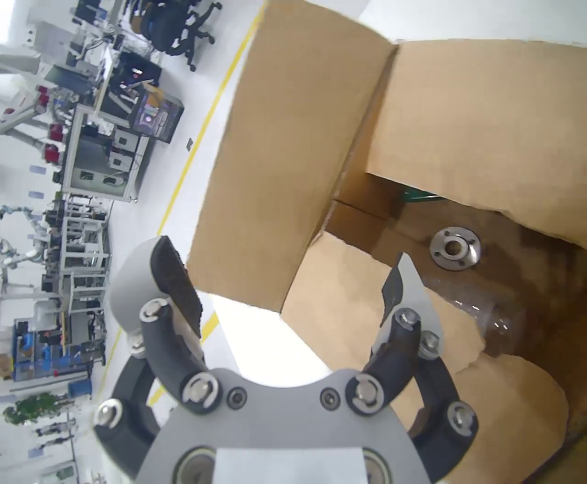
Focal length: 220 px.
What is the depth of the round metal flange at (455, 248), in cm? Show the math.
Actual size ≈ 5.8 cm
Endpoints: (455, 227), (455, 270)
Size in the image = 270 - 227 = 43 px
Distance from the camera = focal length · actual size / size in the image = 220 · 5.8 / 43 = 29.7 cm
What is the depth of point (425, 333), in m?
0.083
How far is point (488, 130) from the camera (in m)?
0.153
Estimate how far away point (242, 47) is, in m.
1.748
